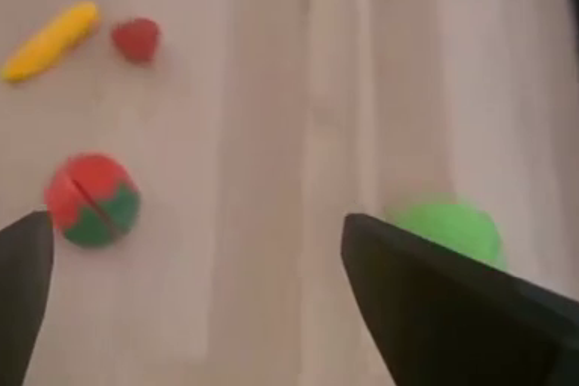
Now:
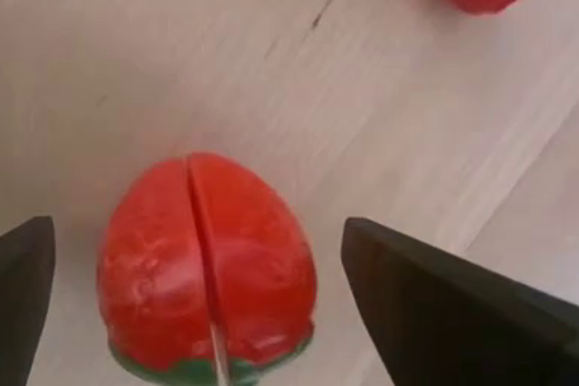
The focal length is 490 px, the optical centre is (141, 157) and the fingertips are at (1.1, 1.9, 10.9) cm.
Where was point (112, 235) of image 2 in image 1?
[46, 197]
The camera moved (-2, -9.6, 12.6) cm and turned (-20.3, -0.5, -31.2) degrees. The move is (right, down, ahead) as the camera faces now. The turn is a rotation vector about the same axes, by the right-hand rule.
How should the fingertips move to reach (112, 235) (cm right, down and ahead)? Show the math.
Match in image 1: (46, 197)
Lens distortion: small
Without the rotation = (46, 197) rotated by (20.3, 0.5, 31.2) degrees = (86, -29)
Parallax in y = -29 - 235 = -264 px
Pixels from centre = -29 - 157 = -186 px
Depth = (focal length * move down - pixels from centre * move ahead) / parallax = (490 * (-9.6) - (-186) * 12.6) / (-264) = (-4704 - (-2343.6)) / (-264) = -2360.4 / (-264) = 8.9 cm
Right of the camera = (x - centre x) * depth / focal length = (112 - 141) * 8.9 / 490 = -0.5 cm
Down from the camera = (y - centre y) * depth / focal length = (235 - 157) * 8.9 / 490 = 1.4 cm
Offset = (right, down, depth) - fingertips = (-0.5, 1.4, 8.9) - (1.1, 1.9, 10.9) = (-1.6, -0.5, -2.0) cm
If I closed now, would that point be between the fingertips? maybe
